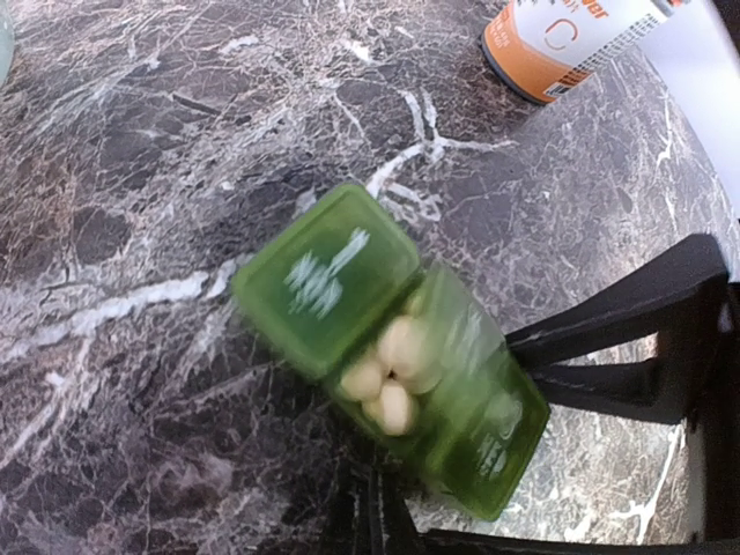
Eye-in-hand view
the spot at pixel column 382, row 249 distance from lens - 3.4 in
camera-to-spot at pixel column 261, row 343 distance - 3.9 in
measured depth of the spot at pixel column 175, row 335 - 3.6 in
Euclidean distance the spot at pixel column 175, row 335 to the spot at pixel column 398, row 176 - 3.3 in
deeper of the spot at pixel column 398, row 176 and the spot at pixel column 51, row 318 - the spot at pixel column 398, row 176
3D distance between the spot at pixel column 382, row 249 and the spot at pixel column 51, row 318 - 3.3 in
